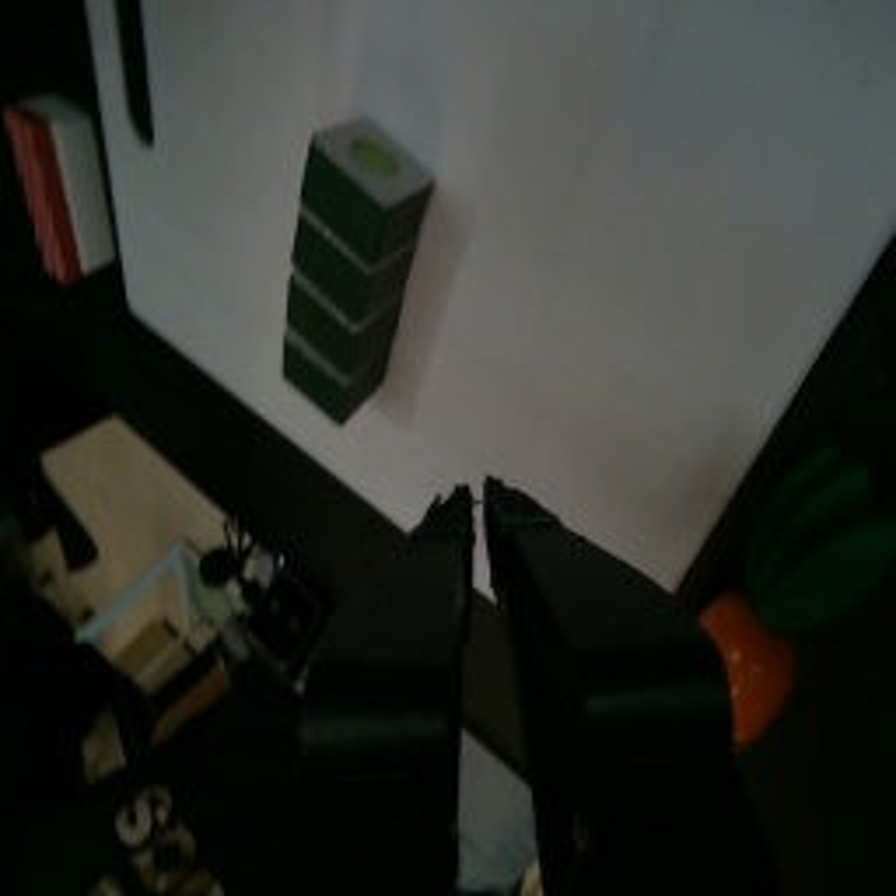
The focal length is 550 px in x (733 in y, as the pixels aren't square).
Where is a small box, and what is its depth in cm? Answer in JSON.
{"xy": [351, 348], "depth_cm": 23.6}
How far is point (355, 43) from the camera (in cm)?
21.8
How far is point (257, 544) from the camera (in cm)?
43.5
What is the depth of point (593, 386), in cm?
21.8
